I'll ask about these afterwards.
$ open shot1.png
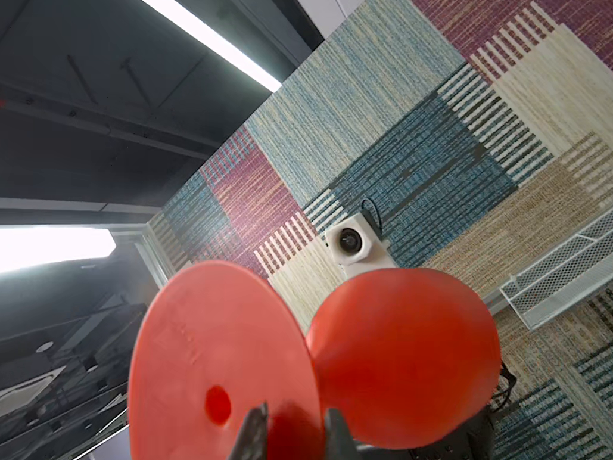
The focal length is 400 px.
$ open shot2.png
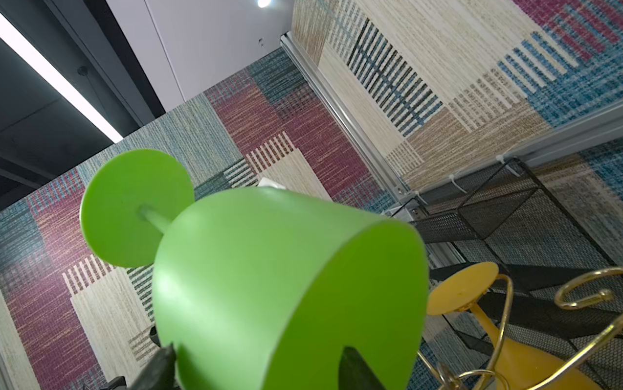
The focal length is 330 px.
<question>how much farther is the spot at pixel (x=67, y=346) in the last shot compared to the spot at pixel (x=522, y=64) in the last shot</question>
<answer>Something like 21 centimetres.</answer>
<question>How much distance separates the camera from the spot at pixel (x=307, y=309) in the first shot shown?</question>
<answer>That's 81 centimetres.</answer>
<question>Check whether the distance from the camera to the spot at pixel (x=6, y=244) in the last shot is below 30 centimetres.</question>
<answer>No.</answer>
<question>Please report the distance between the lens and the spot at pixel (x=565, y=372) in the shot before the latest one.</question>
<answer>About 68 centimetres.</answer>
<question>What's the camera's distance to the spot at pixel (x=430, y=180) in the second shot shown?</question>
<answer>The camera is 81 centimetres from the spot at pixel (x=430, y=180) in the second shot shown.</answer>
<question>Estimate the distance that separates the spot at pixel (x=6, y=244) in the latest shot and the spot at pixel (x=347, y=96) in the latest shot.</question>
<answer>roughly 94 centimetres</answer>
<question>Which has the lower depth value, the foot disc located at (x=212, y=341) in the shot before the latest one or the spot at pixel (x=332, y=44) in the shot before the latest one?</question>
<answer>That's the foot disc located at (x=212, y=341) in the shot before the latest one.</answer>
